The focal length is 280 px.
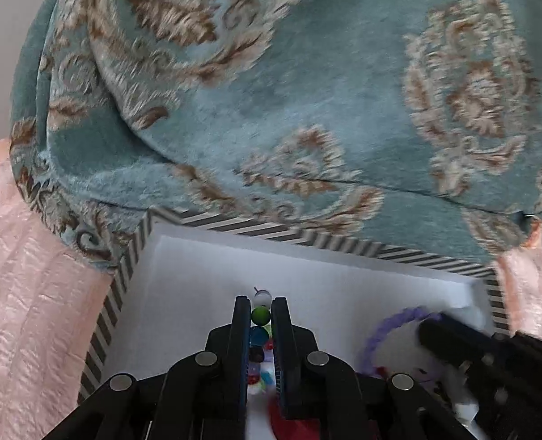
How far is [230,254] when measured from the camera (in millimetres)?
209

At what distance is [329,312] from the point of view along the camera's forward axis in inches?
7.67

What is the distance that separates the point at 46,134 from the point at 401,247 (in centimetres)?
32.2

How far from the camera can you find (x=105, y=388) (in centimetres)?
5.7

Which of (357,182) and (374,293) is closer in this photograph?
(374,293)

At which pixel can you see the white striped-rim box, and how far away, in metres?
(307, 240), 0.204 metres

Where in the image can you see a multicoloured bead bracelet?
[260, 316]

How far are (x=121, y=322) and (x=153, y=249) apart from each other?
0.063 metres

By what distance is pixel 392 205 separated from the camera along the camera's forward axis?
0.253 m

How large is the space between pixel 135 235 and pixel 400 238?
0.233 metres

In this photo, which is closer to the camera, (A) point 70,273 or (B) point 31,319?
(B) point 31,319

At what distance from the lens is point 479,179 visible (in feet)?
0.859

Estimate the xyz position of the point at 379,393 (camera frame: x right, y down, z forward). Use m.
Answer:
(0.033, 0.050, 0.065)

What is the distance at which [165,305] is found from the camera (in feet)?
0.582

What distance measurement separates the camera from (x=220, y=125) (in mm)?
230

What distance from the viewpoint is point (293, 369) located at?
0.073 m

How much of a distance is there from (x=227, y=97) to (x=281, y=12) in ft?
0.288

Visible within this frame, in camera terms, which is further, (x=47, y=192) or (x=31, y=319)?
(x=47, y=192)

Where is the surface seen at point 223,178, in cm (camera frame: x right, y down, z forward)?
(-4.1, -3.6, 23.5)
